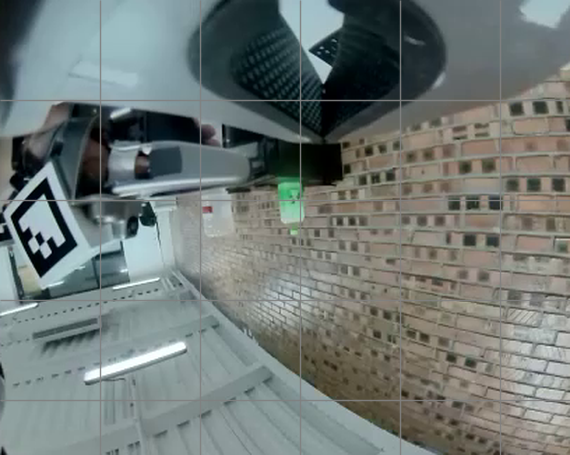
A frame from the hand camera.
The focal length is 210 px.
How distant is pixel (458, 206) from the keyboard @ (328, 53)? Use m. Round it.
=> 0.61
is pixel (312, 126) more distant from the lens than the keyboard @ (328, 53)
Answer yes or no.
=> no
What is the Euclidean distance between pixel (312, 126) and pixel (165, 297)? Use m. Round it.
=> 5.91
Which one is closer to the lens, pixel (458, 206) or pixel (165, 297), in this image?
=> pixel (458, 206)
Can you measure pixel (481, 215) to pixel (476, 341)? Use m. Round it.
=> 0.47
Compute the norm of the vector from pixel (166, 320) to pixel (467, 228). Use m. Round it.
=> 5.12
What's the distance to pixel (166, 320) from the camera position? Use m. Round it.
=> 4.09
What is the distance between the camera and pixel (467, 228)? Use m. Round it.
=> 0.53
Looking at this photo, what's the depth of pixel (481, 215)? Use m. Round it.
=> 0.49
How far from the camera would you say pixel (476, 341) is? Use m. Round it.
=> 0.49
